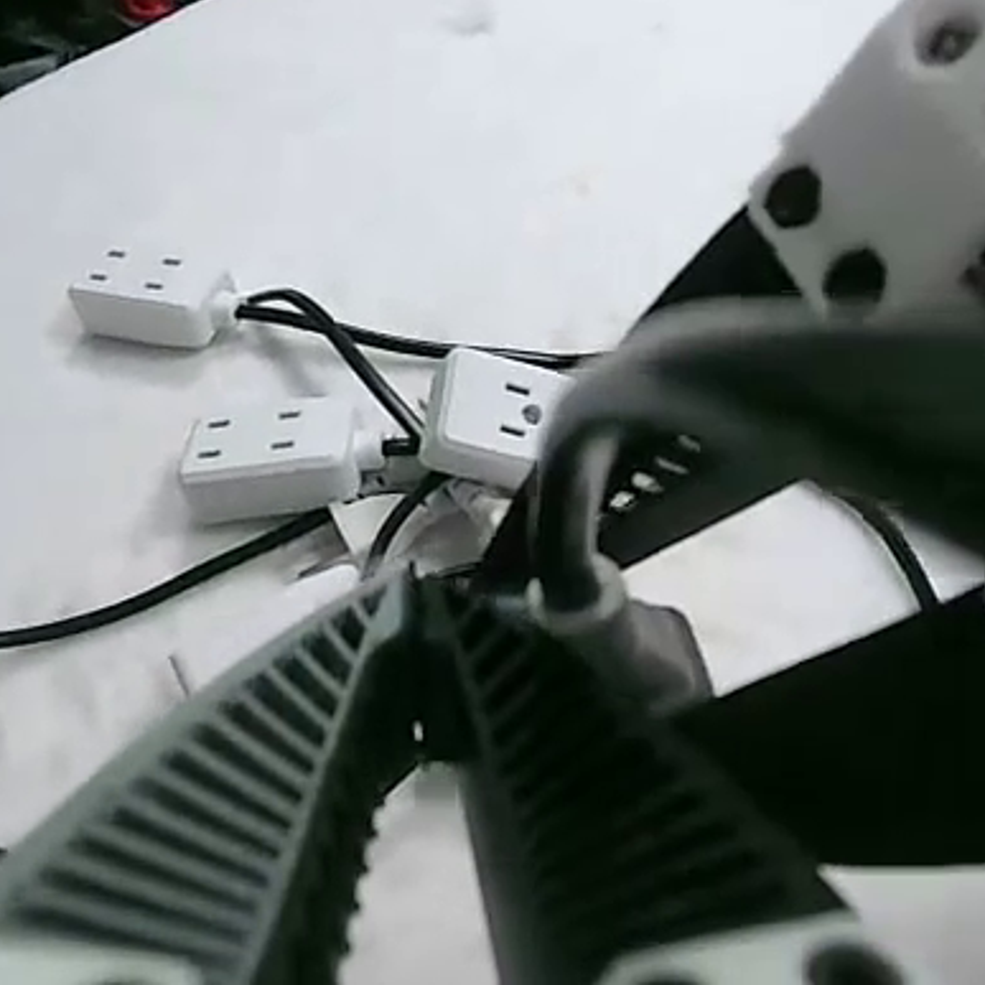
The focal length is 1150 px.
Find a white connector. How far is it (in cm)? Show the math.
Position in the image: (283, 456)
Edge pixels: (181, 469), (380, 443)
Apparent size = √((380 - 181)² + (469 - 443)²) = 201 px
True size ≈ 5.6 cm
Distance from the camera = focal length · true size / apparent size = 1150 · 5.6 / 201 = 32.0 cm
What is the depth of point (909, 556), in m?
0.299
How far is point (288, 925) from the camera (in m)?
0.080
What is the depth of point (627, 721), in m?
0.099
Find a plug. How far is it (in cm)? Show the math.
Position in the image: (487, 400)
Edge pixels: (474, 479), (509, 359)
Apparent size = √((509 - 474)² + (479 - 359)²) = 125 px
True size ≈ 3.4 cm
Distance from the camera = focal length · true size / apparent size = 1150 · 3.4 / 125 = 31.3 cm
